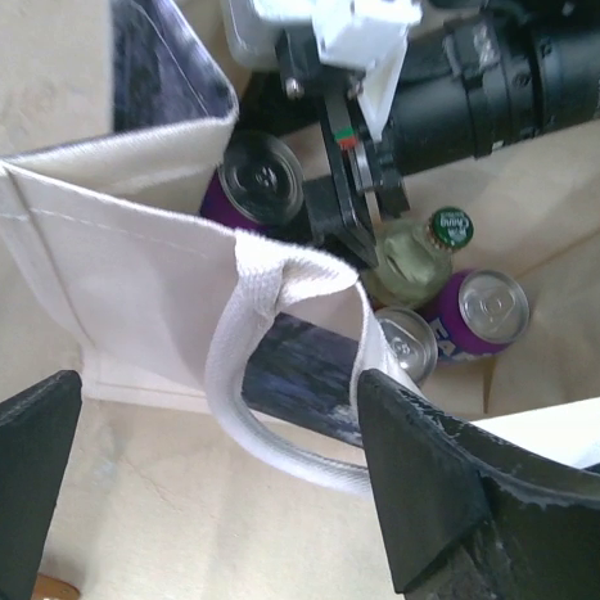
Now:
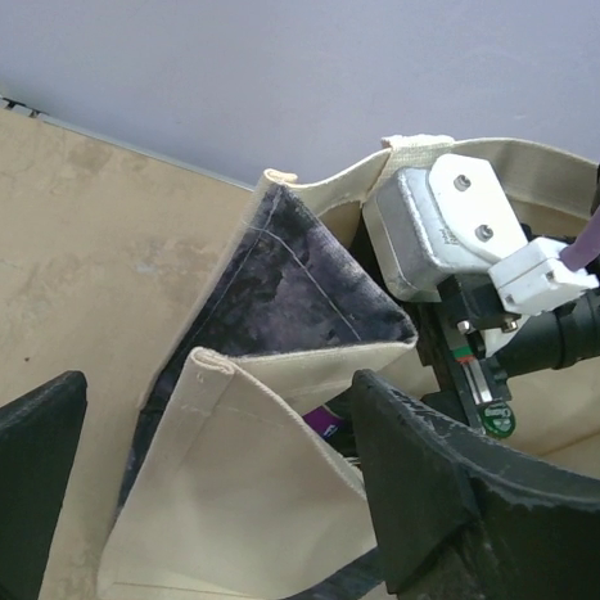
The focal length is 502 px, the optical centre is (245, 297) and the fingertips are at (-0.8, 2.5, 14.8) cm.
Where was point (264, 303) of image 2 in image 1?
[158, 98]
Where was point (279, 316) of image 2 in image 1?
[169, 110]
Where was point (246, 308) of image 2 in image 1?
[149, 107]
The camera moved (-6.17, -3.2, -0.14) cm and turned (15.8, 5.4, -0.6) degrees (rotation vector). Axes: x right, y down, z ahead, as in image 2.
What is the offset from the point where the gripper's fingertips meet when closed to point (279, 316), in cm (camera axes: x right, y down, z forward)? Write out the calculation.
Match in image 1: (169, 110)
Lens distortion: small
Without the rotation = (169, 110) rotated by (-15.8, -5.4, 0.6) degrees = (127, 254)
Disparity in x = 127 − 279 = -152 px
Pixels from centre = 127 − 245 = -118 px
Depth = (focal length × move right − pixels from centre × move ahead) / disparity = (502 × (-6.17) − (-118) × (-0.14)) / (-152) = (-3097.34 − 16.52) / (-152) = -3113.86 / (-152) = 20.5 cm
Right of the camera = (x − centre x) × depth / focal length = (279 − 245) × 20.5 / 502 = 1.4 cm
Down from the camera = (y − centre y) × depth / focal length = (316 − 297) × 20.5 / 502 = 0.8 cm
Offset = (right, down, depth) − fingertips = (1.4, 0.8, 20.5) − (-0.8, 2.5, 14.8) = (2.2, -1.7, 5.7) cm
Between the fingers? no
